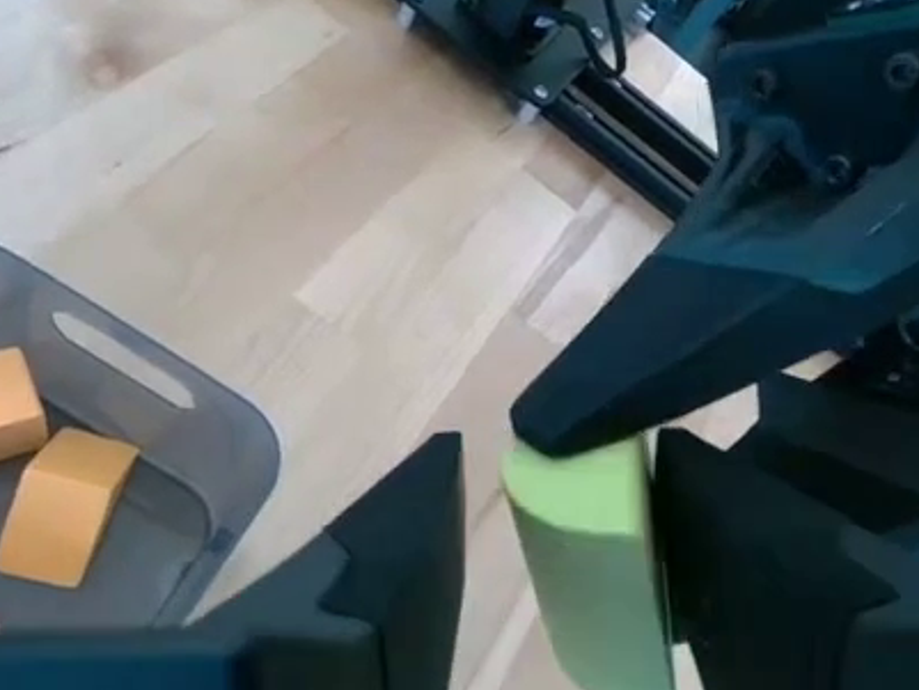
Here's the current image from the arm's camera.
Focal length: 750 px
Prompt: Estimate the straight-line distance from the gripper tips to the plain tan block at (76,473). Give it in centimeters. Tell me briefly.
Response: I'd put it at 23.4 centimeters.

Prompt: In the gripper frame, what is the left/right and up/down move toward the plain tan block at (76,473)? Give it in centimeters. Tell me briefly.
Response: Shift 16.5 centimeters left and 8.2 centimeters down.

